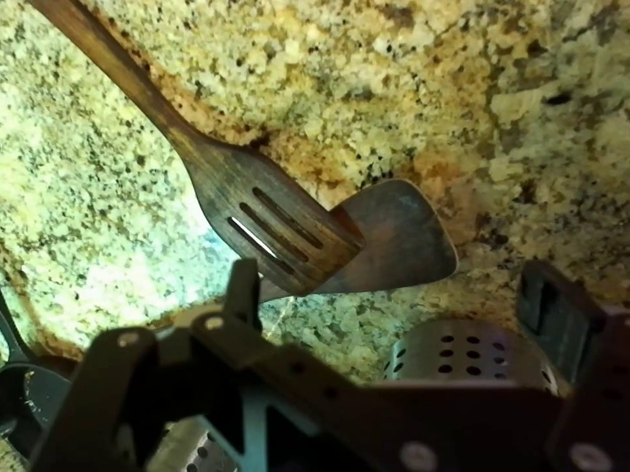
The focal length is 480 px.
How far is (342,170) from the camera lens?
1.021 ft

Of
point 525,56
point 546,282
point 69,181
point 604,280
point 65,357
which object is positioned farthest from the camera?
point 65,357

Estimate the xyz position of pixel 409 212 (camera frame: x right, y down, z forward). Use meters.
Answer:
(0.055, -0.014, 0.287)

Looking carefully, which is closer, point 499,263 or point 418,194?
point 418,194

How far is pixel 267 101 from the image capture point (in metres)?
0.307

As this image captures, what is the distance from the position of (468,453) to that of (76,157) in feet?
1.218

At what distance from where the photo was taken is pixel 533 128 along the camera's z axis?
0.272 meters

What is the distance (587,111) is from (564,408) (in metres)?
0.229

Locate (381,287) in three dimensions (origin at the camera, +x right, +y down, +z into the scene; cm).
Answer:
(4.4, 3.4, 32.4)

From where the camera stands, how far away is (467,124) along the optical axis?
28.0 centimetres

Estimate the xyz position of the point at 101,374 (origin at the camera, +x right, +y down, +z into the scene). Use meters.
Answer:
(-0.042, 0.027, 0.094)

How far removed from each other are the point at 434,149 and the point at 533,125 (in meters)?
0.054

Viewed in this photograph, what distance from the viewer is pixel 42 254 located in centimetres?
42.3

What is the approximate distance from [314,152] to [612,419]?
0.830 ft

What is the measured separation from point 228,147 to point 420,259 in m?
0.139

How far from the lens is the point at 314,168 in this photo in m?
0.316

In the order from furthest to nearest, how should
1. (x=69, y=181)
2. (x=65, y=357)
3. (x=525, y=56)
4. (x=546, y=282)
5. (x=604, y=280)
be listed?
1. (x=65, y=357)
2. (x=69, y=181)
3. (x=604, y=280)
4. (x=525, y=56)
5. (x=546, y=282)

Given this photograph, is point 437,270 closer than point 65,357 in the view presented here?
Yes

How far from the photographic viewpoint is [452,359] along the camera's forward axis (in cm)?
28.4

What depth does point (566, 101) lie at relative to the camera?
0.860ft

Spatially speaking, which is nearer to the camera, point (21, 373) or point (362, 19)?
point (362, 19)

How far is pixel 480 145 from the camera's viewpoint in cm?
28.2

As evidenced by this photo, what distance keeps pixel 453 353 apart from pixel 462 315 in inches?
1.85
